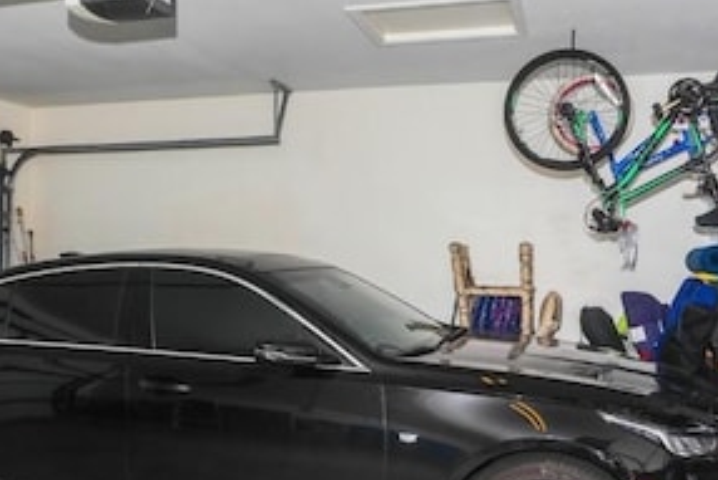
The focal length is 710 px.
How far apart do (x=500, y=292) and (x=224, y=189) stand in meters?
2.45

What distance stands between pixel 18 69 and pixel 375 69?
2520mm

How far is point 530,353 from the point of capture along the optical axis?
315 cm

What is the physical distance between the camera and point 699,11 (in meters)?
3.78

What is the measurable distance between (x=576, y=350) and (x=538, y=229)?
6.76ft

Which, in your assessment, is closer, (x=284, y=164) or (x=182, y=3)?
(x=182, y=3)

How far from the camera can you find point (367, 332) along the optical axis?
304cm

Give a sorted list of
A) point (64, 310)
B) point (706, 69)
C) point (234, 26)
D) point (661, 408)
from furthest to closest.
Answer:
point (706, 69), point (234, 26), point (64, 310), point (661, 408)

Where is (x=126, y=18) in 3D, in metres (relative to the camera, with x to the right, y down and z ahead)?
(-0.83, -0.78, 2.50)

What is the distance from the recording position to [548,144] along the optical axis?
4744 millimetres

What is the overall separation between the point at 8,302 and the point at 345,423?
1750 mm

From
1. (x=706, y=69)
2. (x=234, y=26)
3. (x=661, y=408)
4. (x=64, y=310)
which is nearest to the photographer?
(x=661, y=408)

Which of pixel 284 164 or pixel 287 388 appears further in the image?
pixel 284 164

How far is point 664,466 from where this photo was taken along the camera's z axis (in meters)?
2.52

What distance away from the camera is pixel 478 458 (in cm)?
262

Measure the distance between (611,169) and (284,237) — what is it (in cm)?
254

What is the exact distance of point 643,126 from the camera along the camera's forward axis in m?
5.06

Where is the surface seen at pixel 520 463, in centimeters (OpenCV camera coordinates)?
(59, 82, 259)

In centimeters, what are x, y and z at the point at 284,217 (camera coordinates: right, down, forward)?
(-62, -18, 581)

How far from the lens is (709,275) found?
4.59 metres

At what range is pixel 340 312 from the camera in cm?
309

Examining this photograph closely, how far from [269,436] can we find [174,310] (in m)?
0.72

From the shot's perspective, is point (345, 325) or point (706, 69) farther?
point (706, 69)
